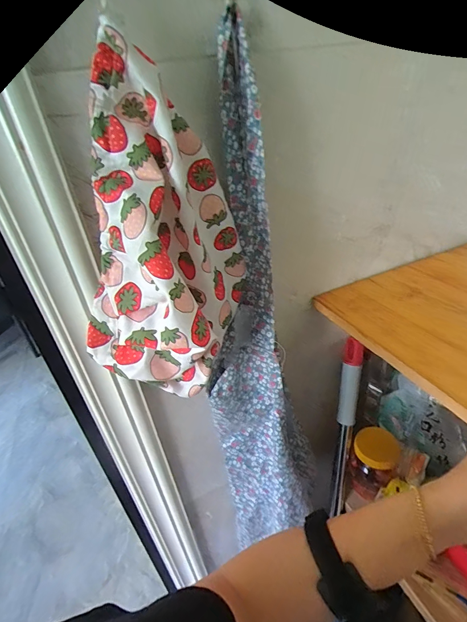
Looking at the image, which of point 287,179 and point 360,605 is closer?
point 360,605

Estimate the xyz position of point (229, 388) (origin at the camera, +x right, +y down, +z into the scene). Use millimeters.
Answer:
(-5, 99, 434)

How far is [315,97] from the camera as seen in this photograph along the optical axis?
35.5 cm

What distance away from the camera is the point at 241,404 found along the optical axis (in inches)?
17.95

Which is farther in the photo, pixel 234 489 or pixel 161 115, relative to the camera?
pixel 234 489

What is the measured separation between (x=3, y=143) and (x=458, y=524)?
1.448ft

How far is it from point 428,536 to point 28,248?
40.8 cm

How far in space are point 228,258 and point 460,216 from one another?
40.7cm

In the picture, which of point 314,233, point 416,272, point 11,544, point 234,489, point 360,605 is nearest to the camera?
point 360,605

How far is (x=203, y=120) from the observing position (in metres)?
0.301

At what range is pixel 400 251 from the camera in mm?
509

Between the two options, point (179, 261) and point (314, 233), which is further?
point (314, 233)

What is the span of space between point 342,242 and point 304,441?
30.7cm

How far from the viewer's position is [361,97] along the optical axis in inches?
14.80

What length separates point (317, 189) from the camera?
1.342ft

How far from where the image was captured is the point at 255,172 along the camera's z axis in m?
0.331

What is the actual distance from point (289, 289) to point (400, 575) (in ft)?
1.015

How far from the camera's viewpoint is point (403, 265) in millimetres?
519

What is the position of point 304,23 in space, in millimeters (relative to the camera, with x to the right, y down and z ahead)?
(66, -266, 314)

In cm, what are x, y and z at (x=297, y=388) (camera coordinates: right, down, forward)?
(10.1, 12.2, 53.2)

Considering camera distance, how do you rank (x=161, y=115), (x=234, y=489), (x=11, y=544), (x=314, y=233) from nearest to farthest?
(x=161, y=115), (x=314, y=233), (x=234, y=489), (x=11, y=544)

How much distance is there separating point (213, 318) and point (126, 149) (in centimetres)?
17.7

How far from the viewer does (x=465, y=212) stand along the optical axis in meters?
0.530
